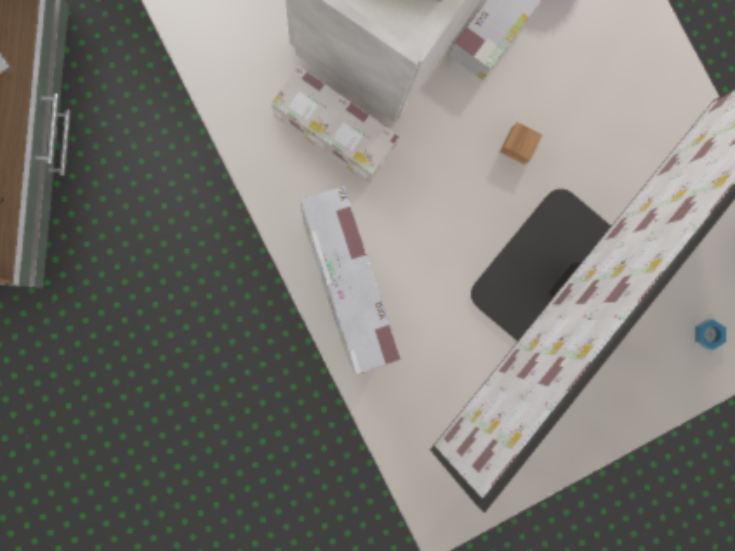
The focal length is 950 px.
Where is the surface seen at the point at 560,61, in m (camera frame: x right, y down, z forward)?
(0.288, -0.319, 1.408)

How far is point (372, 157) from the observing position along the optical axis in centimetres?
129.6

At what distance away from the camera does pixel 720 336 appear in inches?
54.54

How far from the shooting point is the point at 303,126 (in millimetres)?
1294

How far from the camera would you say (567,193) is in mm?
1390

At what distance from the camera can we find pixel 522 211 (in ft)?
4.58

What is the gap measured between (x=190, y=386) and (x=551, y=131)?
1157mm

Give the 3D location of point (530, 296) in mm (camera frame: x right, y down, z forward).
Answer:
(237, 30, 1380)

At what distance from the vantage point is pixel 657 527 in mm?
2254

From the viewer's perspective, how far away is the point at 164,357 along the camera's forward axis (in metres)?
2.21

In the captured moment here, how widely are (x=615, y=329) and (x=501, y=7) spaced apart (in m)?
0.61

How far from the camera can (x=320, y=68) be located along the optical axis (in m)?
1.37

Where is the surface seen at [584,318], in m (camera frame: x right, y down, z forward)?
(0.236, 0.047, 1.036)

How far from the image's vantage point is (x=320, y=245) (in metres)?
1.09
